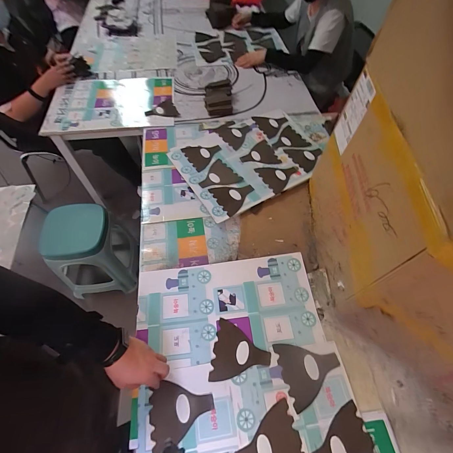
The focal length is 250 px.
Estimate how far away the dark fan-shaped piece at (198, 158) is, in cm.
96.2
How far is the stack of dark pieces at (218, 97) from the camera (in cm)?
110.3
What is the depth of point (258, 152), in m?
0.952
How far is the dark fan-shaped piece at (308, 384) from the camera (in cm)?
57.6
